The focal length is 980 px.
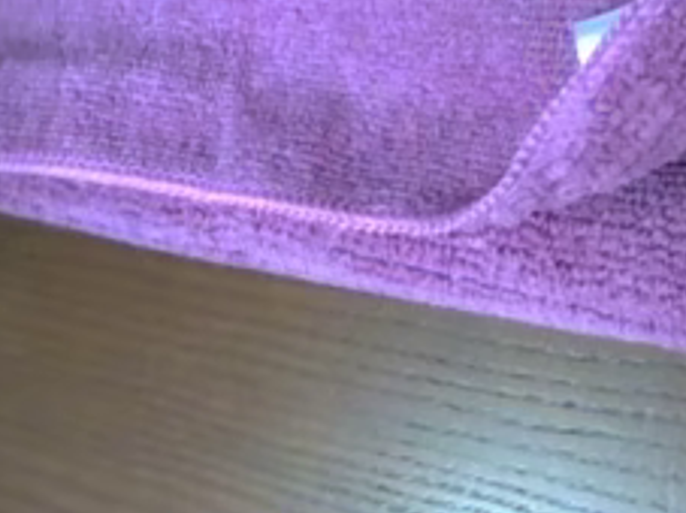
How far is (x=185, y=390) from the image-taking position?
245 mm

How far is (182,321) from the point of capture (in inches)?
9.70

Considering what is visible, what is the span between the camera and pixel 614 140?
6.00 inches

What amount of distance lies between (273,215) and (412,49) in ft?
0.148

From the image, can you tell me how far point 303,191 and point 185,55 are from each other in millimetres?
45

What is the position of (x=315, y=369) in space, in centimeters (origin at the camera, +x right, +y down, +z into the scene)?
(-0.5, 2.6, 22.6)

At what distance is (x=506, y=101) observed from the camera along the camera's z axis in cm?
18.5

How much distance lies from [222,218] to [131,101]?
35mm

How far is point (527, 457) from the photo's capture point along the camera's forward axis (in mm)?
198

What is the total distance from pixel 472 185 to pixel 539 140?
30mm

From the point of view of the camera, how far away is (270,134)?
210mm

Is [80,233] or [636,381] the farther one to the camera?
[80,233]

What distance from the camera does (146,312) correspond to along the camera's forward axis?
25.2cm

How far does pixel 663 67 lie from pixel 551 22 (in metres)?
0.044

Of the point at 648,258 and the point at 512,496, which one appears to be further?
the point at 512,496

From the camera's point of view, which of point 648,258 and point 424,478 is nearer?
point 648,258

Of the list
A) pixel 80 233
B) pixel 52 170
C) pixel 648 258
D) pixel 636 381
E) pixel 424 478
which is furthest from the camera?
pixel 80 233

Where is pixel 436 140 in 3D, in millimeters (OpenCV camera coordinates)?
(19, -23, 191)

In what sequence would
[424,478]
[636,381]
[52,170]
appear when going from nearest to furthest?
1. [636,381]
2. [424,478]
3. [52,170]

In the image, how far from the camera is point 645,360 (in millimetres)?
186

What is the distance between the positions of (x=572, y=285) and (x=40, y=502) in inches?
6.45

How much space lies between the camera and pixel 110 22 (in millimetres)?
235

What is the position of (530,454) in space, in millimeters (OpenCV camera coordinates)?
(39, 41, 198)
